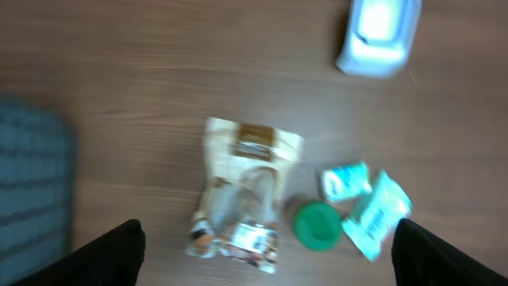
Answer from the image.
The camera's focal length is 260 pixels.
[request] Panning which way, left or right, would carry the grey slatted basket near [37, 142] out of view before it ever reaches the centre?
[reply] Right
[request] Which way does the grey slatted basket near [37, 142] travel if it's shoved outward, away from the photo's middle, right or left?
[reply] Left
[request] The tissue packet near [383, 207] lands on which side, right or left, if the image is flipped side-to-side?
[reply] Left
